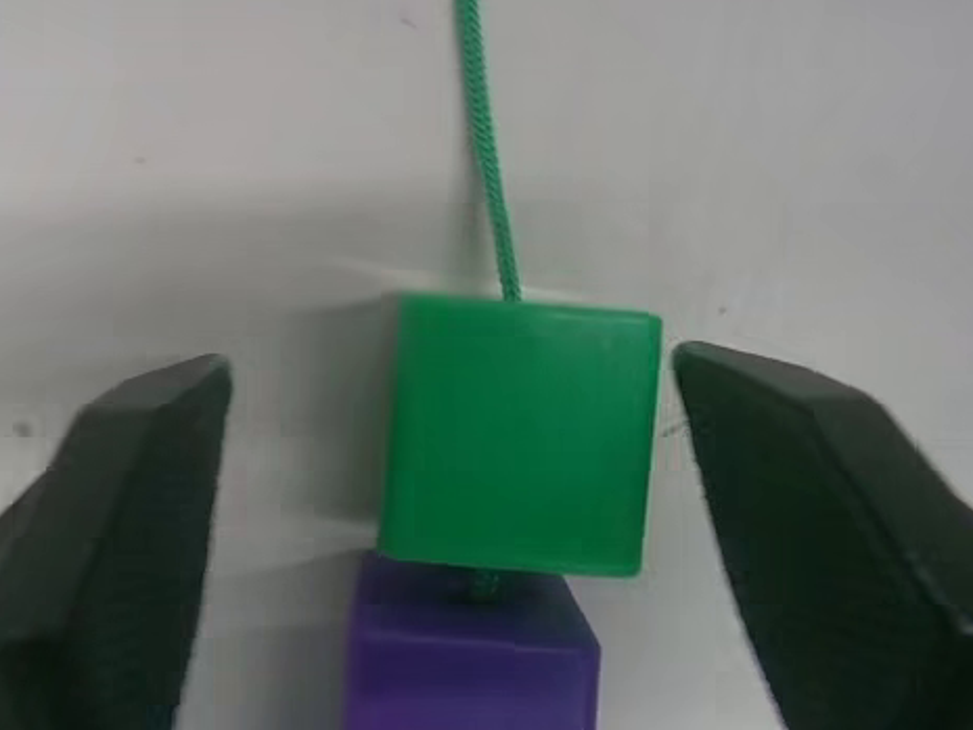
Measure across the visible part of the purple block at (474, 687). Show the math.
Physical size ≈ 2.9 cm
Endpoints: (346, 678), (597, 697)
Size in pixels = √((597 - 346)² + (697 - 678)²) = 252 px
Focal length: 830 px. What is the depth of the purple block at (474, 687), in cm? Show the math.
Depth = focal length · physical size / size in pixels = 830 · 2.9 / 252 = 9.6 cm
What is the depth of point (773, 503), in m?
0.08
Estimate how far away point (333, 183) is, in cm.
12.5
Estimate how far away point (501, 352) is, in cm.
9.1
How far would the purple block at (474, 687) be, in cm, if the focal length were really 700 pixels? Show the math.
Depth = focal length · physical size / size in pixels = 700 · 2.9 / 252 = 8.1 cm
